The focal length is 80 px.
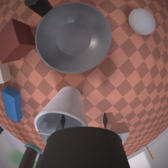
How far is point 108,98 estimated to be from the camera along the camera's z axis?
0.190 m

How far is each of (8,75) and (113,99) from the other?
10.72 inches

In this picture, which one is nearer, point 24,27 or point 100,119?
point 24,27

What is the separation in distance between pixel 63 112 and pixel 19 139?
0.441 meters

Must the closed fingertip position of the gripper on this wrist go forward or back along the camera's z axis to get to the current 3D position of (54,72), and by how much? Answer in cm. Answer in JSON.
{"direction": "forward", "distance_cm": 3.4}

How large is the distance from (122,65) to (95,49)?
0.069m

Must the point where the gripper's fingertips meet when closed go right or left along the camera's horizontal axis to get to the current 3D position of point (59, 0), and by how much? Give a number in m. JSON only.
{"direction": "left", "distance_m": 0.052}

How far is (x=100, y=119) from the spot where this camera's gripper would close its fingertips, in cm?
10.1

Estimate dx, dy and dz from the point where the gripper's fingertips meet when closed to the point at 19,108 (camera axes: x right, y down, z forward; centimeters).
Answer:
(-18.6, 1.6, 5.4)

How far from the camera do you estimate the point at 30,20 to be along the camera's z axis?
0.123 metres

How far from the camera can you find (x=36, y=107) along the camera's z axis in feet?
0.647

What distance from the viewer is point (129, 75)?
17.1 cm

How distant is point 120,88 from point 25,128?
34.7cm

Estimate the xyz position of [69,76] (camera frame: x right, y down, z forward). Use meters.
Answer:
(-0.030, -0.016, 0.170)

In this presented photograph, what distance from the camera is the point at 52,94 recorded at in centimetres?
18.3

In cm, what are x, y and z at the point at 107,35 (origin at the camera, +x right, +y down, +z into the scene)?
(3.7, -7.8, 11.9)

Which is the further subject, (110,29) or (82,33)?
(82,33)

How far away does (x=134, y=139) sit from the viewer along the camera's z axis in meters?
0.266

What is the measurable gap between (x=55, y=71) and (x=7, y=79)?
137 mm

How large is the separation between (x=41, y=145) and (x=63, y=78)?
1.085 feet

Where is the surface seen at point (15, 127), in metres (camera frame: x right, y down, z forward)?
(-0.287, 0.181, 0.237)

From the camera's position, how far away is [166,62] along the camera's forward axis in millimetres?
157

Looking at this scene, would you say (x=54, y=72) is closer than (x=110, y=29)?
No

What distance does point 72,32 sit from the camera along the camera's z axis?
13.6 centimetres

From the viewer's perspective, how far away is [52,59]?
5.38 inches
